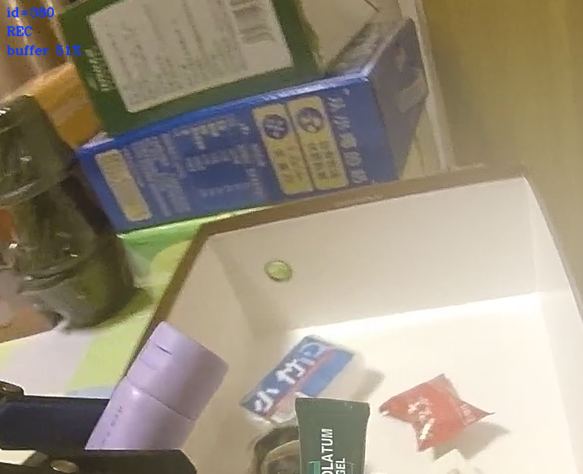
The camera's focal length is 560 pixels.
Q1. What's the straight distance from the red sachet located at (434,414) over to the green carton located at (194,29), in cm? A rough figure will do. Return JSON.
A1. {"result_cm": 32}

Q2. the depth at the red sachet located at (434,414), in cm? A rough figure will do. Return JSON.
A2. {"result_cm": 32}

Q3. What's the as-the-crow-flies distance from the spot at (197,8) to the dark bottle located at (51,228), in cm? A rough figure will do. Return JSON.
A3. {"result_cm": 28}

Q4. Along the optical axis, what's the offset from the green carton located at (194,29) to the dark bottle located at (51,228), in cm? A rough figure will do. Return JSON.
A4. {"result_cm": 14}

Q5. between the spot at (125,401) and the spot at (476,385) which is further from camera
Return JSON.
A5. {"result": "spot at (476,385)"}

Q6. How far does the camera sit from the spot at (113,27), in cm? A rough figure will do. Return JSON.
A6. {"result_cm": 43}

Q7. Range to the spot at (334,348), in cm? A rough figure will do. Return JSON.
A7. {"result_cm": 40}

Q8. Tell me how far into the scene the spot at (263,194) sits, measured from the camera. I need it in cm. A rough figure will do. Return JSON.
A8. {"result_cm": 47}

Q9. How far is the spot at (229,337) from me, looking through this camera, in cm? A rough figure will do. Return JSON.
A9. {"result_cm": 44}

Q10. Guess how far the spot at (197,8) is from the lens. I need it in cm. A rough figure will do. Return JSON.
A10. {"result_cm": 40}

